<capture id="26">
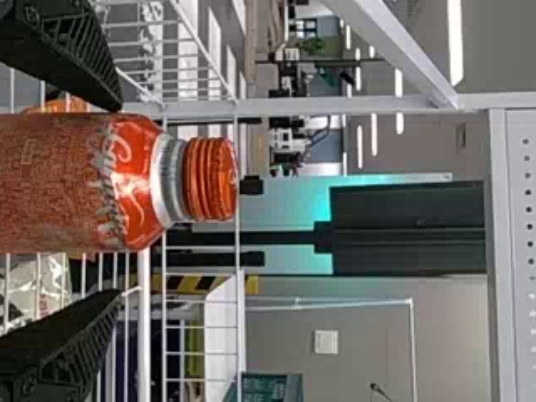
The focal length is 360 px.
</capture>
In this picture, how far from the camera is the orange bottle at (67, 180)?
0.14 meters.

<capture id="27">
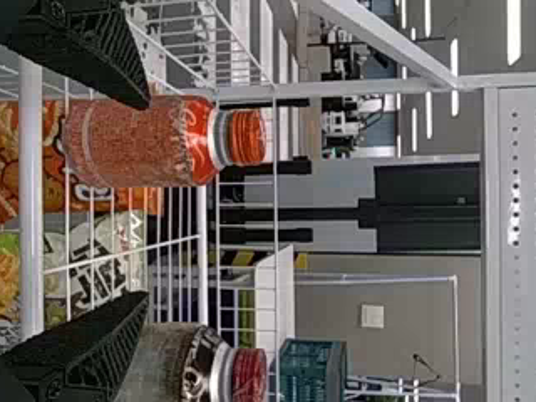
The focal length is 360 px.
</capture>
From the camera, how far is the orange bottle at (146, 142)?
0.24 meters.

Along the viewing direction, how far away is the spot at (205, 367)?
0.25 meters.

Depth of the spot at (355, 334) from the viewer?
2.02 meters.

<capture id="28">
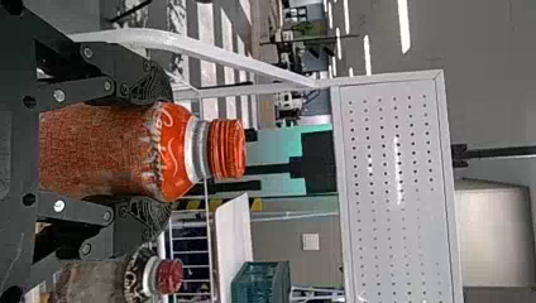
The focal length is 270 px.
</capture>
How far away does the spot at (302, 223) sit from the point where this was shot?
2.11 meters.

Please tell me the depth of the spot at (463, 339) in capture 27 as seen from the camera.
1.86 meters.

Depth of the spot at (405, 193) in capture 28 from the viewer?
0.47 meters.

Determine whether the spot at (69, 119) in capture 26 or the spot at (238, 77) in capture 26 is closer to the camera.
The spot at (69, 119) in capture 26.

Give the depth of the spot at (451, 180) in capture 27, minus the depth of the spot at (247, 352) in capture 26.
-0.73 meters.

